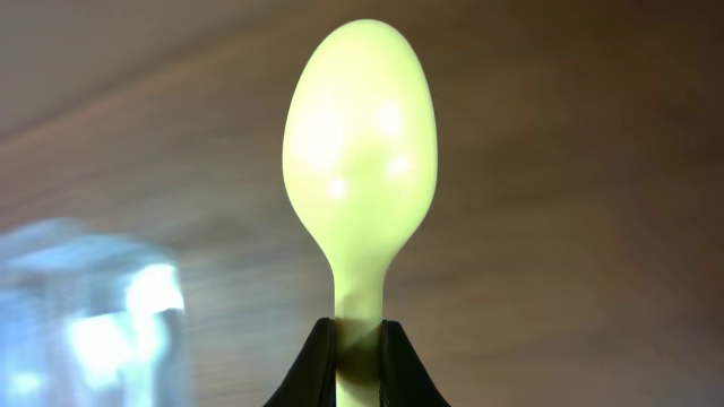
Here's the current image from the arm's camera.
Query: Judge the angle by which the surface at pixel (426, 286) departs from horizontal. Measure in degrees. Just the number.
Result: 0
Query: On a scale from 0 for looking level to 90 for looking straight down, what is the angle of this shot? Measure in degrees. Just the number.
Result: 71
